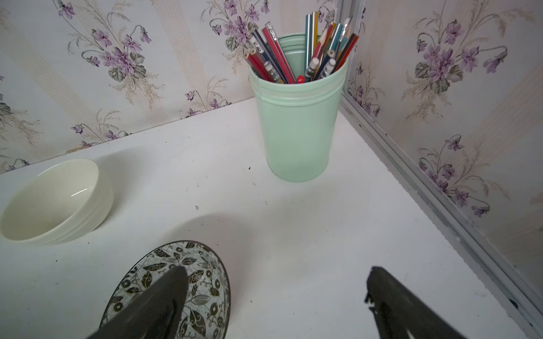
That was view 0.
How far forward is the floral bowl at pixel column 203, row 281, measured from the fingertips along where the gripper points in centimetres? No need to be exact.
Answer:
Looks like 8 cm.
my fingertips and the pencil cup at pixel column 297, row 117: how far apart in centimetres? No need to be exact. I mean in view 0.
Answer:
Looks like 15 cm.
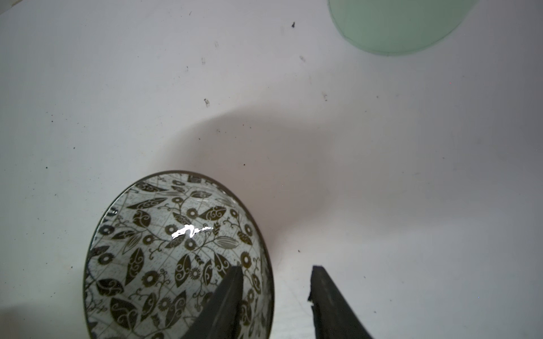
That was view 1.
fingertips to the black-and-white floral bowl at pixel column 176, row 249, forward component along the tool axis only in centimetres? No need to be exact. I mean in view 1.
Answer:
About 5 cm.
